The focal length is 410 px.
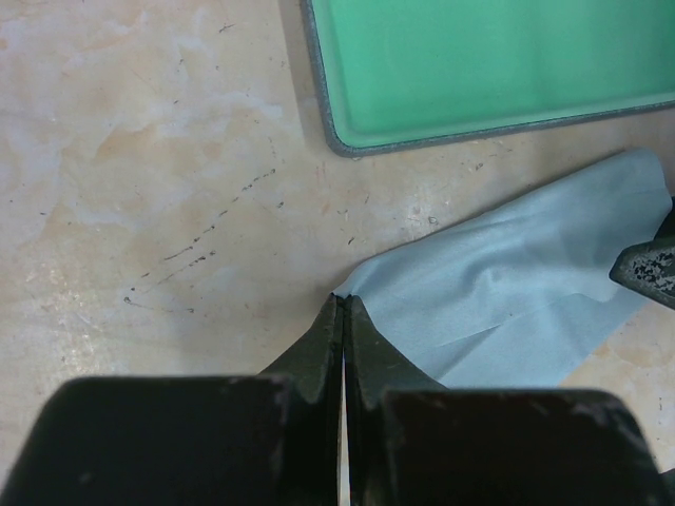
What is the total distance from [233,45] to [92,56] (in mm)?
46

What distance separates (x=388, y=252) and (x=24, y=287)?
124 mm

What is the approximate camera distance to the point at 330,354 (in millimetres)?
93

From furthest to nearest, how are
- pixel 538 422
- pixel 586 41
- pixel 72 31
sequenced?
pixel 586 41 > pixel 72 31 > pixel 538 422

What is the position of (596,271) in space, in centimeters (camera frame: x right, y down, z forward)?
(10.3, 0.7, 16.6)

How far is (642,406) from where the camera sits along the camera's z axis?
0.594 feet

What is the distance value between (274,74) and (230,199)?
0.047 m

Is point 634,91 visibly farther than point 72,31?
Yes

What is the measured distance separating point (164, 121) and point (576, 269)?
0.165 metres

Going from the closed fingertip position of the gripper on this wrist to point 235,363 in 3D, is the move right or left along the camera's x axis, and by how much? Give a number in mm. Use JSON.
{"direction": "left", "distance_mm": 39}

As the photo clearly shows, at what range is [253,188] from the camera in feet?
0.477

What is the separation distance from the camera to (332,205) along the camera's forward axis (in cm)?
15.1

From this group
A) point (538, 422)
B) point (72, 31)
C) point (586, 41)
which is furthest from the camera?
point (586, 41)

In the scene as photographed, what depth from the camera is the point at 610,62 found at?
6.57 inches

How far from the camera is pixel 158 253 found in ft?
0.461

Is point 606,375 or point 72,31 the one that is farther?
point 606,375

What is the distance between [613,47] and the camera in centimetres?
16.7

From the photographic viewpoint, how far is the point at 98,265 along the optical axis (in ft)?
0.450

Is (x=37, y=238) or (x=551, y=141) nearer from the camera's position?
(x=37, y=238)

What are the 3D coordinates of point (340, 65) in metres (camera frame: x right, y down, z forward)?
(-0.001, -0.067, 0.147)

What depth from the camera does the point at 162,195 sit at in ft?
0.459

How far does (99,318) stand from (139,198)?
43 millimetres

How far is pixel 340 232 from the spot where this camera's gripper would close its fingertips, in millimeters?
27

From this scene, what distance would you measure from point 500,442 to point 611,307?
0.572ft

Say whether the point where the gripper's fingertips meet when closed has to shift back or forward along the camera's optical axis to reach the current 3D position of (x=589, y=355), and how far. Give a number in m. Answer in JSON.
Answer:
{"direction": "forward", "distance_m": 0.023}

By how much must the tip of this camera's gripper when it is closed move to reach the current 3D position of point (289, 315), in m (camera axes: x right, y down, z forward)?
(-0.020, 0.003, 0.001)

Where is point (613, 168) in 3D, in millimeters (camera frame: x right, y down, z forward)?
(109, -35, 165)
